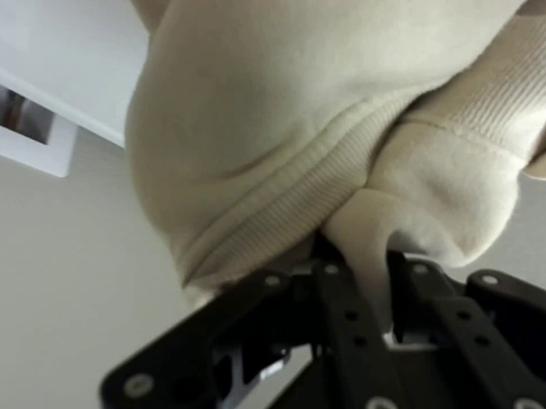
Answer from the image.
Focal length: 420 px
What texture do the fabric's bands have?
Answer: The bands have a ribbed texture of fine parallel lines.
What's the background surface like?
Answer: Plain, pale grey surface
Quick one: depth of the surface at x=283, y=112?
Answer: The camera is 12.9 cm from the surface at x=283, y=112.
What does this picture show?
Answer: A black robotic gripper is holding a bunched-up cream garment above a plain pale surface.
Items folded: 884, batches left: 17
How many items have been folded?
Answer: 884 items have been folded.
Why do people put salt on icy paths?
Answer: Salt lowers the freezing point of water, which helps the ice melt.
